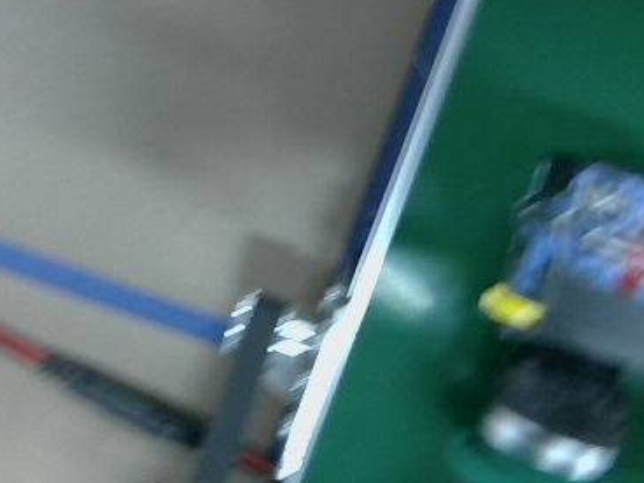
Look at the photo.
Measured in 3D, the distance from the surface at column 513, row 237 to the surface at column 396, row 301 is 32 millimetres.
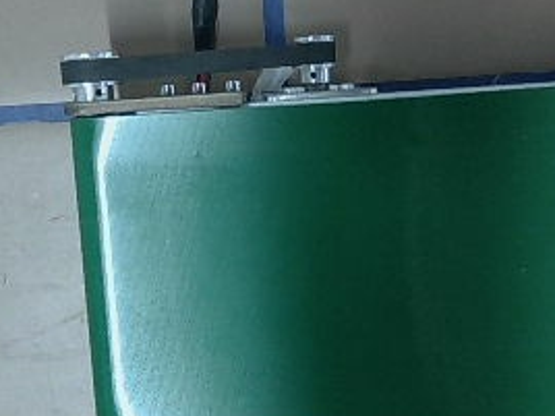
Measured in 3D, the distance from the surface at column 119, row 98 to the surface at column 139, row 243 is 65 millimetres.
